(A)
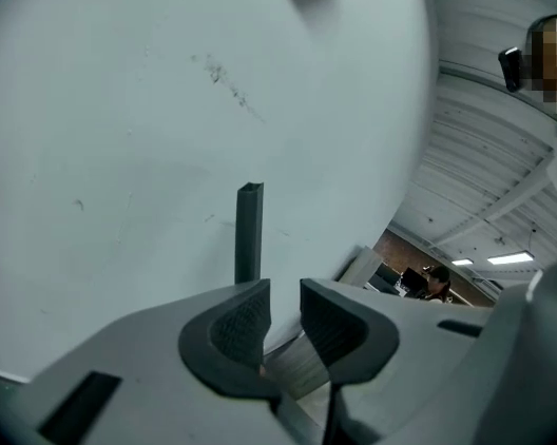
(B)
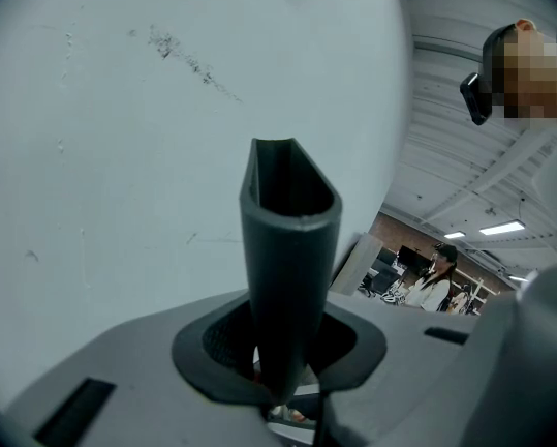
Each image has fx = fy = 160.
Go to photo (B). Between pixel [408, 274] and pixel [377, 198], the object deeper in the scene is pixel [408, 274].
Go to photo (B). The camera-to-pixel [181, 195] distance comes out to 13.2 centimeters.
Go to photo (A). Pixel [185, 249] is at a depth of 22.1 centimeters.
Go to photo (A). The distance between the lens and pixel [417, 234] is 478.2 centimeters.
